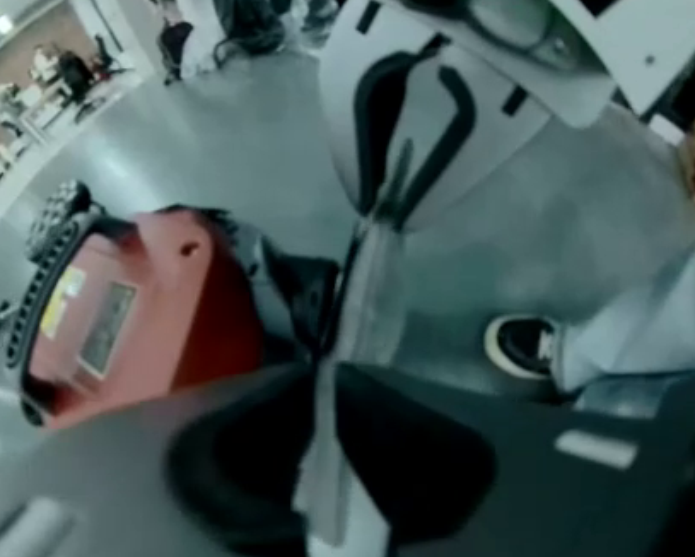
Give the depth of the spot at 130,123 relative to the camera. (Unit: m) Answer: 1.128 m
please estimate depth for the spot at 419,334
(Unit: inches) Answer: 20.0 in
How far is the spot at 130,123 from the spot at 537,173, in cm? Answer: 212.8 cm
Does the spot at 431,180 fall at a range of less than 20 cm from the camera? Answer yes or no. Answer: yes
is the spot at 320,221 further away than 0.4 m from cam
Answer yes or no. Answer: yes
